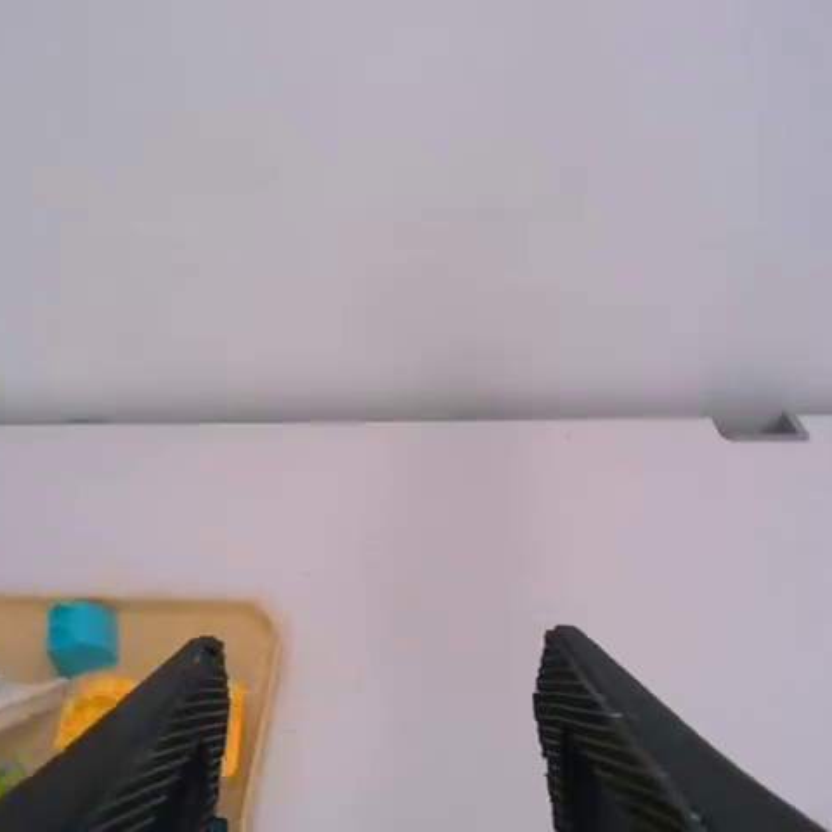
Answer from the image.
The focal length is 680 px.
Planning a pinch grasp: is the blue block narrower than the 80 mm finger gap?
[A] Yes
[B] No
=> A
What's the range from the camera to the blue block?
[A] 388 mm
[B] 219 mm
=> A
